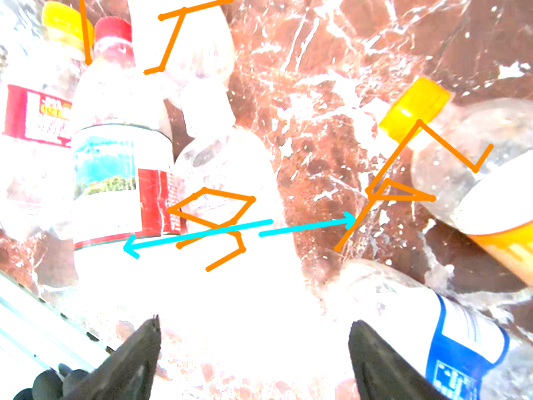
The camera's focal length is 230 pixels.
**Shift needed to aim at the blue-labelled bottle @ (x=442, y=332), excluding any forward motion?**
right by 3.9 in, down by 0.9 in

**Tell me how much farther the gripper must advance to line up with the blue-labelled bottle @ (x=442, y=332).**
0.5 in

